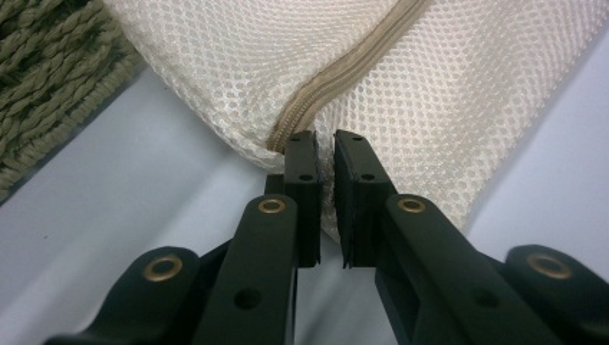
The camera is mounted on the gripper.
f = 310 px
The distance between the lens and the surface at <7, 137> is 10.0 centimetres.
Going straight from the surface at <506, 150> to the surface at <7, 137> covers 16.7 centimetres.
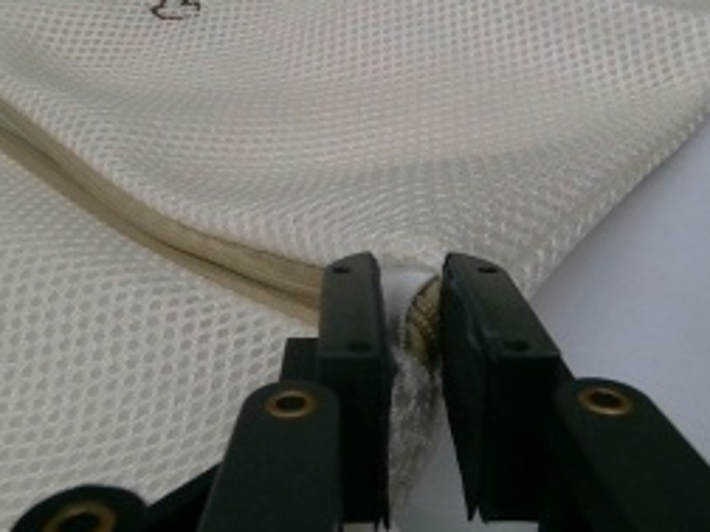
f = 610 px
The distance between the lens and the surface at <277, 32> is 23.8 centimetres.
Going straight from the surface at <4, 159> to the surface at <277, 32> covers 10.9 centimetres.
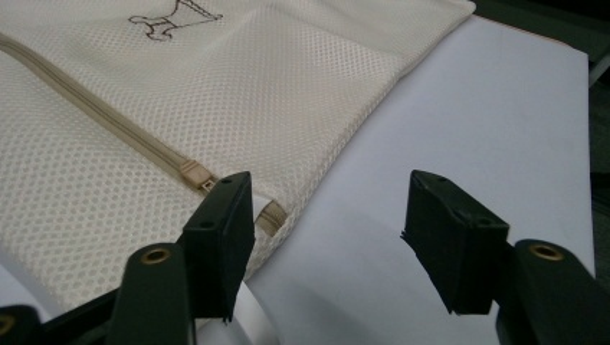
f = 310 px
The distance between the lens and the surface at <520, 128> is 25.3 centimetres.
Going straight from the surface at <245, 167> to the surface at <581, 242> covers 20.3 centimetres.
